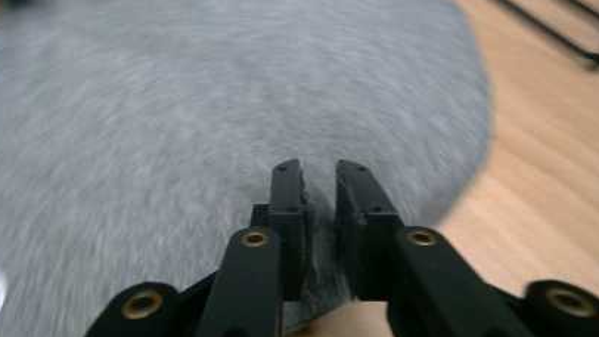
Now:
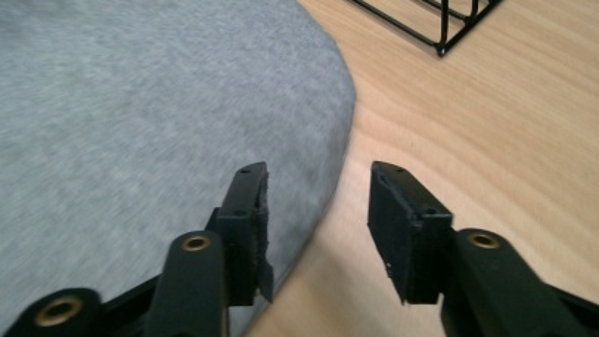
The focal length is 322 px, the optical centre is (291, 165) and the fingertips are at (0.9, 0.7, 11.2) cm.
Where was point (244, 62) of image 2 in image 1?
[369, 58]
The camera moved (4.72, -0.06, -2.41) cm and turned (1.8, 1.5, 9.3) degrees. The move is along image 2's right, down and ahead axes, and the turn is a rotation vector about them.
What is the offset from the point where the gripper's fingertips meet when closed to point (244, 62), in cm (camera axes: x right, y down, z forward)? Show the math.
Same point in image 1: (369, 58)
Lens distortion: small
Without the rotation = (369, 58) rotated by (-1.8, -1.5, -9.3) degrees = (342, 59)
Parallax in x = 342 - 244 = 98 px
Pixels from centre = 342 - 291 = 51 px
Depth = (focal length * move right - pixels from centre * move ahead) / parallax = (322 * 4.72 - 51 * (-2.41)) / 98 = (1519.84 - (-122.91)) / 98 = 1642.75 / 98 = 16.8 cm
Right of the camera = (x - centre x) * depth / focal length = (244 - 291) * 16.8 / 322 = -2.5 cm
Down from the camera = (y - centre y) * depth / focal length = (62 - 165) * 16.8 / 322 = -5.4 cm
From the fingertips = (right, down, depth) - fingertips = (-2.5, -5.4, 16.8) - (0.9, 0.7, 11.2) = (-3.4, -6.1, 5.6) cm
Is that point where the fingertips would close? no
